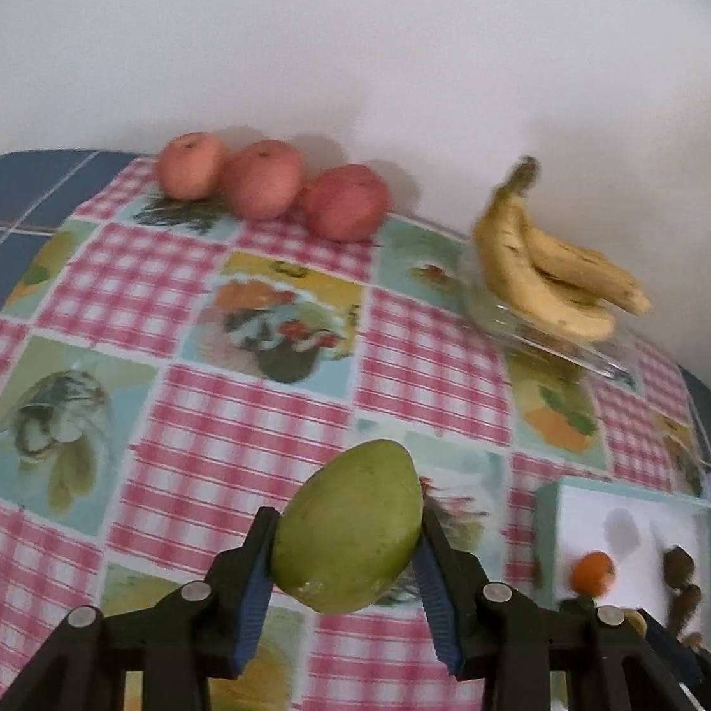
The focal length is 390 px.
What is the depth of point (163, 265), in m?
0.268
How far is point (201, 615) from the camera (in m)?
0.068
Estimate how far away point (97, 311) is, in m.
0.236
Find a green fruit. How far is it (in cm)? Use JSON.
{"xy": [346, 537], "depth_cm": 9.4}
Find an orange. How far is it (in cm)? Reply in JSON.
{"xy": [594, 574], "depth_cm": 21.3}
